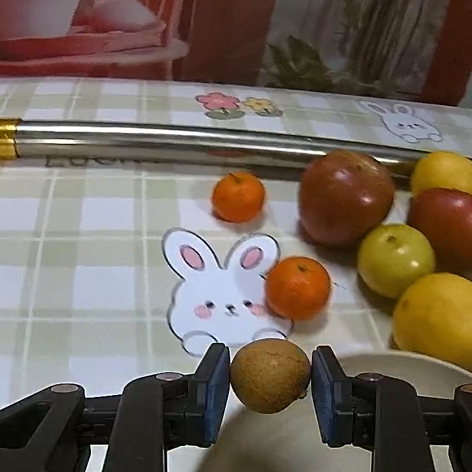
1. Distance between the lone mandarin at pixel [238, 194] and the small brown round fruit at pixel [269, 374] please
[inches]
7.1
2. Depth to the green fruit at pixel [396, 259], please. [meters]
0.269
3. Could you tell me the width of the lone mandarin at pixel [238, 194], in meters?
0.037
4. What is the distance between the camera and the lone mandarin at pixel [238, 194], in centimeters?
30.6
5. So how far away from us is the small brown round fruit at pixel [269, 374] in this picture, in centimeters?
14.1
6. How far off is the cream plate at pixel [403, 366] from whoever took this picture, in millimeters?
230
